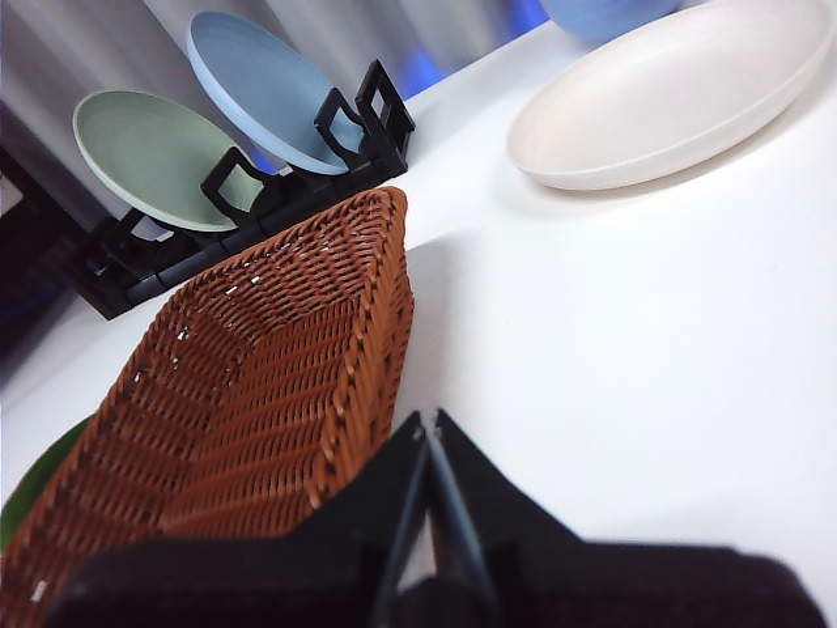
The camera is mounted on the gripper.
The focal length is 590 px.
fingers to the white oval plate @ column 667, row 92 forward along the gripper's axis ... 32.8 centimeters
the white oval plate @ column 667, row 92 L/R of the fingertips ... Right
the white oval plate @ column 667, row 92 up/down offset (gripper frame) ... Up by 6.6 centimeters
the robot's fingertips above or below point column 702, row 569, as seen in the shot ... Above
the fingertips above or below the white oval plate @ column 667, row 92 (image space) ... Below
